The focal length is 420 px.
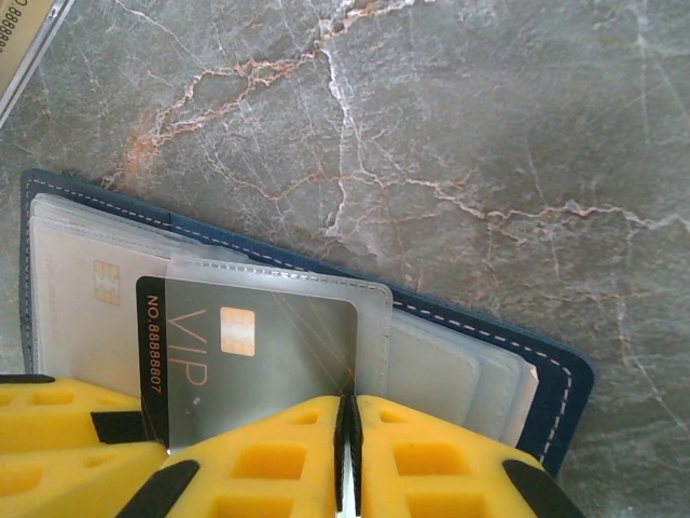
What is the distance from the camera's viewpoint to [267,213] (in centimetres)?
10.1

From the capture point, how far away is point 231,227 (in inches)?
4.16

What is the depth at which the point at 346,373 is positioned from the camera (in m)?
0.093

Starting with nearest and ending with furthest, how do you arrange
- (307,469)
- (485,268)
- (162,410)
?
1. (307,469)
2. (485,268)
3. (162,410)

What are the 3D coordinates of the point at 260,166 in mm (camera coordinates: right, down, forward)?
(-21, -21, 99)

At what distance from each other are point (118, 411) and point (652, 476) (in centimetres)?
11.7

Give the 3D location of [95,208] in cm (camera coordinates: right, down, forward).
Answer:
(-7.3, -1.3, 12.0)

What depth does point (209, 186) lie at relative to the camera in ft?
0.349

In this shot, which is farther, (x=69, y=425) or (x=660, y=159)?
(x=69, y=425)

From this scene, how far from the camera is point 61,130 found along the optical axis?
0.126 metres

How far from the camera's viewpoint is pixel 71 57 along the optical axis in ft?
0.390

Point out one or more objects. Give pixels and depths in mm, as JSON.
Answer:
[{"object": "dark VIP credit card", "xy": [259, 356], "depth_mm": 96}, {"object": "gold-brown card", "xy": [27, 38], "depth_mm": 121}]

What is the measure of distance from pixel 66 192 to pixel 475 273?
0.121 m

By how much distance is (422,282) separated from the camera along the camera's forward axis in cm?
8.8

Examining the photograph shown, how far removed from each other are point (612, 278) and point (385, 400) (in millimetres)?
48

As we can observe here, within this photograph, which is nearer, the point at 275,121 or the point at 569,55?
the point at 569,55

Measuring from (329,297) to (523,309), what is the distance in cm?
3.9

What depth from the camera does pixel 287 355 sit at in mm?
95
